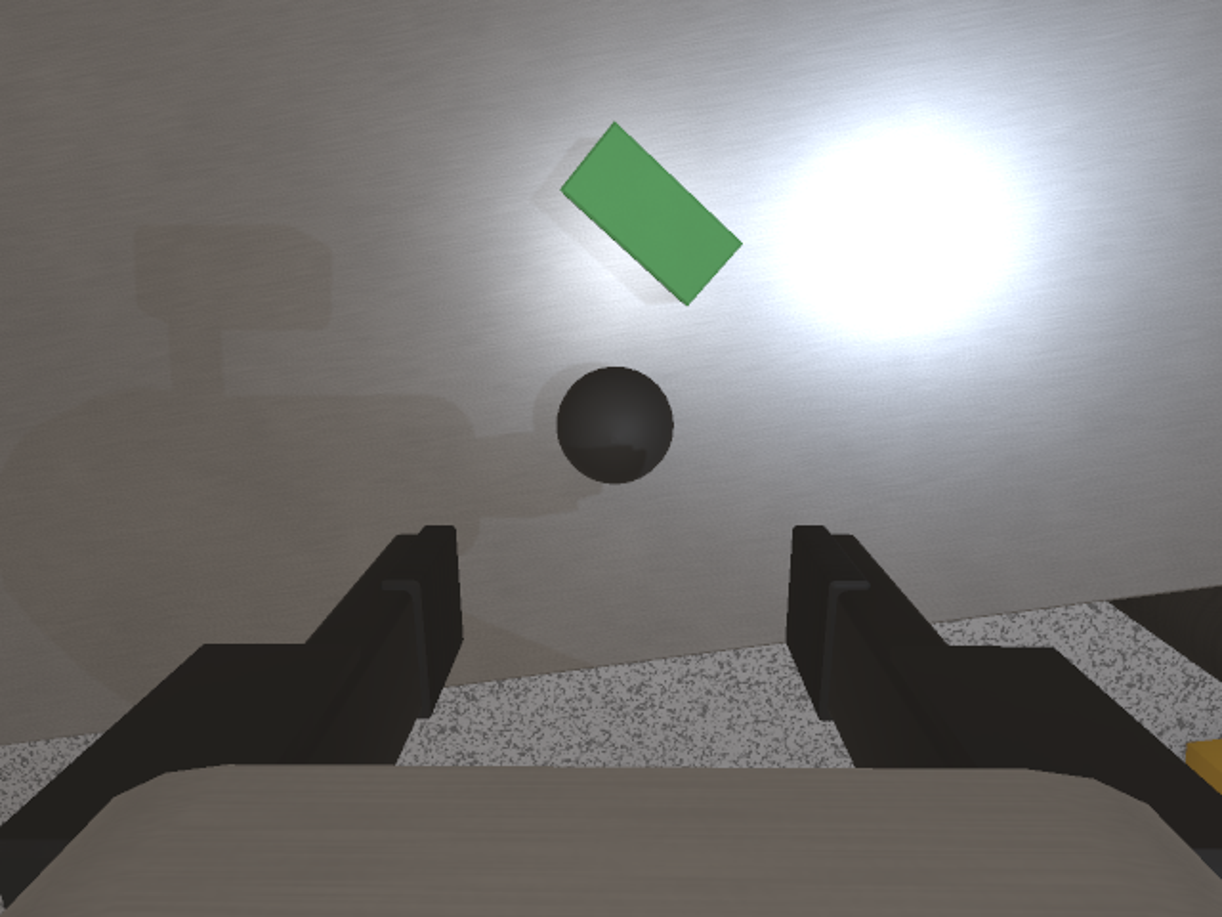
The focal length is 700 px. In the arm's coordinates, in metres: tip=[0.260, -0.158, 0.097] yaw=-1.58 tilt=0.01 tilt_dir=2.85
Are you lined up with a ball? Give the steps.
Ball: at (615, 425)
Spot straight below the gripper: (624, 465)
Offset right in the image ≈ -0.003 m
Offset up in the image ≈ 0.014 m
Image right, in the arm's axes = (cos(yaw), sin(yaw)) = (cos(-1.58), sin(-1.58)) = (-0.009, -1.000)
Image up, in the arm's axes = (-sin(yaw), cos(yaw)) = (1.000, -0.009)
Move = offset right * image right + offset up * image up = -0.003 * (-0.009, -1.000) + 0.014 * (1.000, -0.009) = (0.014, 0.003) m
Goal = tip + move = (0.260, -0.158) + (0.014, 0.003) = (0.274, -0.155) m
Length of the move = sqrt(0.014^2 + 0.003^2) = 0.014 m
Lined up (within 0.02 m)? 0.014 < 0.02, so yes
